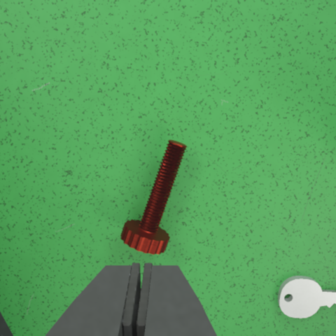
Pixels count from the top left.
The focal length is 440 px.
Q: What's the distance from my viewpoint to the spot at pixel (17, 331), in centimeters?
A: Roughly 19.7 cm
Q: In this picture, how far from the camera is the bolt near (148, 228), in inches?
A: Roughly 6.9 in
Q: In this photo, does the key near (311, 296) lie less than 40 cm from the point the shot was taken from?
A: Yes
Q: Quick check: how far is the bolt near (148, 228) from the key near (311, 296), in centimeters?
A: Roughly 8.1 cm
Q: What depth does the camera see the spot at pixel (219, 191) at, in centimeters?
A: Roughly 18.5 cm
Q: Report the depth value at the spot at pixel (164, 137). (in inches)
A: Roughly 7.1 in
